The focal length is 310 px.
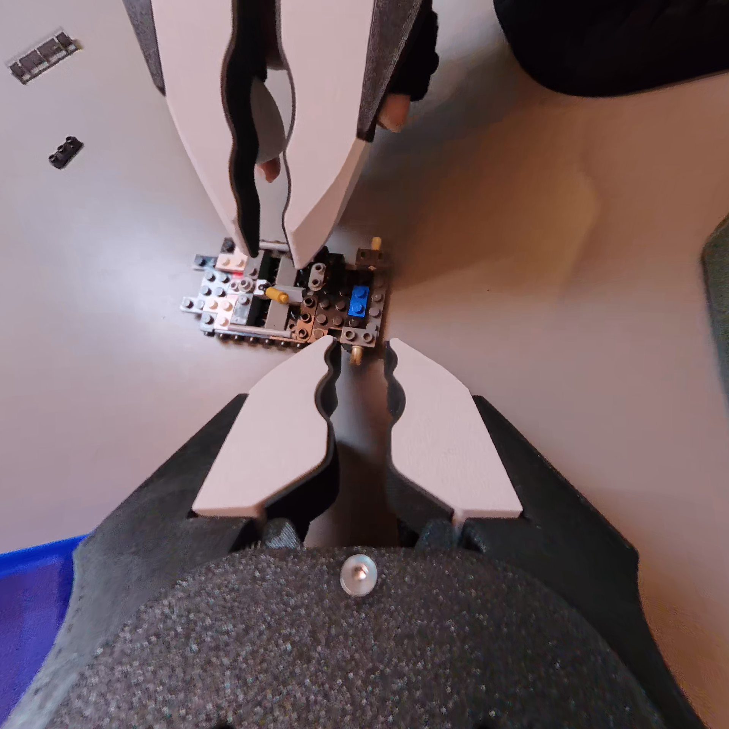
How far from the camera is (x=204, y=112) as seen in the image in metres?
0.102

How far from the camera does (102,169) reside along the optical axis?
196mm

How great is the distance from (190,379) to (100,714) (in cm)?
13.9

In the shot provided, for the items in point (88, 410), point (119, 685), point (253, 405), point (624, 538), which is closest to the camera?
point (119, 685)

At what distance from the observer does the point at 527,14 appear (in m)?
0.169

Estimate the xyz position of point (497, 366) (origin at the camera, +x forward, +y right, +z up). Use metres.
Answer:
(0.143, 0.062, -0.001)

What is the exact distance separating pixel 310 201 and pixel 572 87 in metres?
0.171

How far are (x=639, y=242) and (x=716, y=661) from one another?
6.72 inches

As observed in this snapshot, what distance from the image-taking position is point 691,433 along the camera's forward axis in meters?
0.128

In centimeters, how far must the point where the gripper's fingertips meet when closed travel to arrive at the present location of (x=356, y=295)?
2.5

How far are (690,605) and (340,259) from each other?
203mm

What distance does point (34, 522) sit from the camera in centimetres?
14.9

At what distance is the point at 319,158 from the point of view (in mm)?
103

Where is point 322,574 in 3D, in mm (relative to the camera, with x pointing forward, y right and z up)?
(49, -7, -34)

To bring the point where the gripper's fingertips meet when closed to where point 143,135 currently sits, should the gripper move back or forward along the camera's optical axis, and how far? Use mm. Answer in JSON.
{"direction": "forward", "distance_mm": 55}

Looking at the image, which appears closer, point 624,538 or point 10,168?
point 624,538

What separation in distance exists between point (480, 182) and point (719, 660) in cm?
22.2

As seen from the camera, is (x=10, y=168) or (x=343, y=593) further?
(x=10, y=168)

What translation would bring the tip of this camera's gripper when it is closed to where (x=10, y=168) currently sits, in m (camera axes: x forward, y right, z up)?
(0.061, -0.235, 0.121)

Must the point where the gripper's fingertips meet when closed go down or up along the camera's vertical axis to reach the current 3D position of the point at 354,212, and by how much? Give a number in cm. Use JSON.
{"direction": "up", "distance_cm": 7.5}

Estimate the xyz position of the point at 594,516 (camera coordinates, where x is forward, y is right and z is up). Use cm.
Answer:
(6.2, 4.7, -3.1)

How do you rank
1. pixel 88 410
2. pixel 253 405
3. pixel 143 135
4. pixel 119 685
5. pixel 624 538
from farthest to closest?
pixel 143 135 → pixel 88 410 → pixel 624 538 → pixel 253 405 → pixel 119 685

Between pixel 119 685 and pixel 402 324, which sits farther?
pixel 402 324

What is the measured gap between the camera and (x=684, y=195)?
5.93 inches

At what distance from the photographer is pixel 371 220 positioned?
16.7 centimetres

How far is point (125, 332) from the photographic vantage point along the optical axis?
0.168 m

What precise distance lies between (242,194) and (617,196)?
17.9 cm
